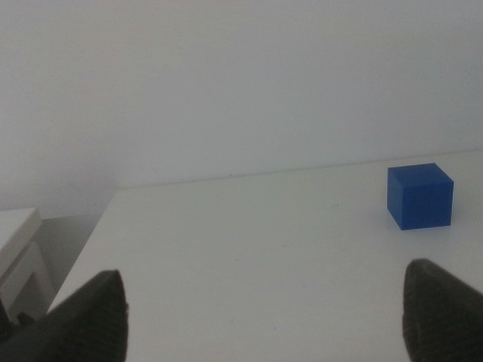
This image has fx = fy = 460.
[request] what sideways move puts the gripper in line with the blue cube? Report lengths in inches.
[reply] Right 6.4 inches
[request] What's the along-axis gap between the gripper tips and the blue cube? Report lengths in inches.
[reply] 12.7 inches
